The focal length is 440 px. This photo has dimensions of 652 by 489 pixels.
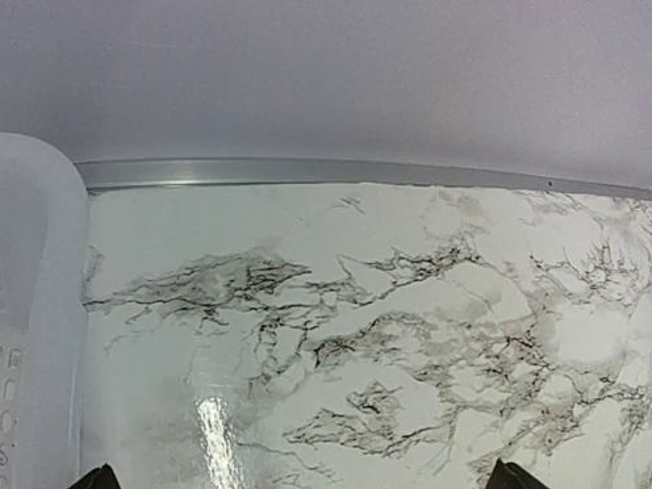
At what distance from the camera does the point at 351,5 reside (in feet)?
0.717

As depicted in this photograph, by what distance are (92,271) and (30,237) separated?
0.084m

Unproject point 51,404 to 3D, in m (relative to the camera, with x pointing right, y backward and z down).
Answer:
(-0.070, -0.093, 0.040)

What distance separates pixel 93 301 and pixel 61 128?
111 millimetres

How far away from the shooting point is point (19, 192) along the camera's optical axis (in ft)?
0.419

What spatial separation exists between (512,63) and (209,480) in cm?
32.4

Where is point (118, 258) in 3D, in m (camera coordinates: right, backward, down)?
(-0.115, -0.228, 0.007)

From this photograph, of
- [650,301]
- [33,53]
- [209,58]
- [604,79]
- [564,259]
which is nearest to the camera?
[33,53]

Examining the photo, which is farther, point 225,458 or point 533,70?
point 533,70

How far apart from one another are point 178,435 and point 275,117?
20.1 centimetres

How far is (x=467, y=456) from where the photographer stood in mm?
237

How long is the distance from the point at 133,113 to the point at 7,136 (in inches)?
4.86

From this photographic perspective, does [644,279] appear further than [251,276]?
Yes

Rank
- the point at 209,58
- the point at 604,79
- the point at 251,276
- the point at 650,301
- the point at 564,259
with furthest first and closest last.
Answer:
the point at 650,301, the point at 564,259, the point at 604,79, the point at 251,276, the point at 209,58

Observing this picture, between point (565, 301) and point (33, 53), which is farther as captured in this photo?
point (565, 301)

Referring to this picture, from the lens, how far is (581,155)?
0.430 metres

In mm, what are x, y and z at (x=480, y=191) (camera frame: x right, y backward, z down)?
(135, -372, -47)

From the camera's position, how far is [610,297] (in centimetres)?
37.1

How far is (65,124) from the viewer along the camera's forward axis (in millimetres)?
229

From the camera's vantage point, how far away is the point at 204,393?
0.681ft

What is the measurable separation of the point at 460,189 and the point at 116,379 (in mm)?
296

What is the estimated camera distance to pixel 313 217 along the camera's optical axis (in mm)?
290

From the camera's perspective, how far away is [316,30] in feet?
0.751
